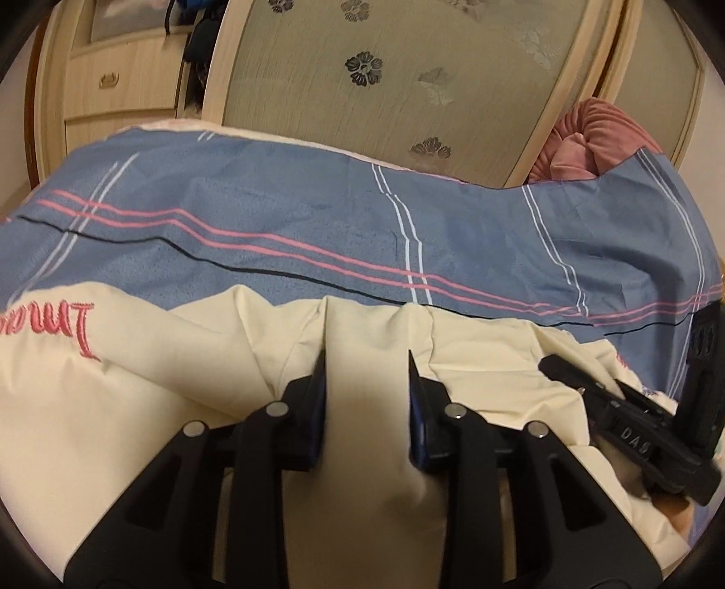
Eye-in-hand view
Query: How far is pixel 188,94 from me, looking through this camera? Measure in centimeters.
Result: About 42.2 cm
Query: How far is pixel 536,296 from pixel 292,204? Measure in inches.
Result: About 11.6 in
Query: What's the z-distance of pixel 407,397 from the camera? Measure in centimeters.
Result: About 9.4 cm
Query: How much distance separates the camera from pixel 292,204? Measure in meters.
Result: About 0.232 m
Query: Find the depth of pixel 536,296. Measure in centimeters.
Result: About 29.6 cm
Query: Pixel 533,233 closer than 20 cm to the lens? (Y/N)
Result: N
